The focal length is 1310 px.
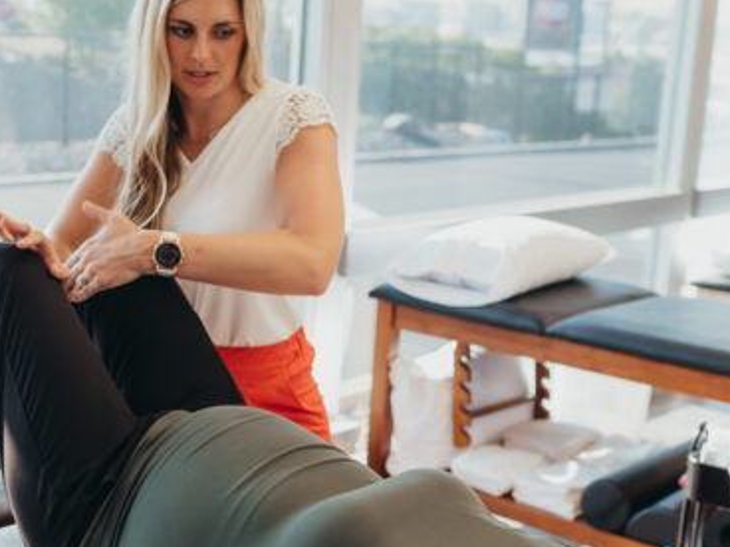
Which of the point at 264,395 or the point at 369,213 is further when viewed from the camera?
the point at 369,213

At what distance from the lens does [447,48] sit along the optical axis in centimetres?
413

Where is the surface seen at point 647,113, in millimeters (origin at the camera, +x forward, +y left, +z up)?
(5020, -1029, 582)

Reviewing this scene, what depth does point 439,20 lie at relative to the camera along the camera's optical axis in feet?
13.4

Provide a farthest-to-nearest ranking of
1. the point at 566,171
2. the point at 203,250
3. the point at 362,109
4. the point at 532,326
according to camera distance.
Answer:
the point at 566,171, the point at 362,109, the point at 532,326, the point at 203,250

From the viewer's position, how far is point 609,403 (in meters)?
4.05

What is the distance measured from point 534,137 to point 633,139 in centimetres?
60

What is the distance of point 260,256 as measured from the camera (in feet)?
6.32

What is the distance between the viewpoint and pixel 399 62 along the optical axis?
3.94 m

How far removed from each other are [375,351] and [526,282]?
428 millimetres

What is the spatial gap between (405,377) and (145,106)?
146cm

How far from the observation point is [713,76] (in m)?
5.28

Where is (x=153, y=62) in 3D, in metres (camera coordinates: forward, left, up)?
(2.04, 0.33, 0.33)

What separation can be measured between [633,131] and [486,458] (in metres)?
2.09

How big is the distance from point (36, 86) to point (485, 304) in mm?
1183

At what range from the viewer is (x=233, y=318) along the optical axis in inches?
83.5

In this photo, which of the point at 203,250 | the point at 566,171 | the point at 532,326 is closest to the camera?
the point at 203,250

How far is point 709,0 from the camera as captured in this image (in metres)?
5.04

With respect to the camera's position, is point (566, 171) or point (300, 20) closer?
point (300, 20)

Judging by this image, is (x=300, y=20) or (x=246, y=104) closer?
(x=246, y=104)

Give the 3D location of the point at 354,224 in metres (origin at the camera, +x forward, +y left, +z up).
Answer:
(3.80, 0.03, 0.14)

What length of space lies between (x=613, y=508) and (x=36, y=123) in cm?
154

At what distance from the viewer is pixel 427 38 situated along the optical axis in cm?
403
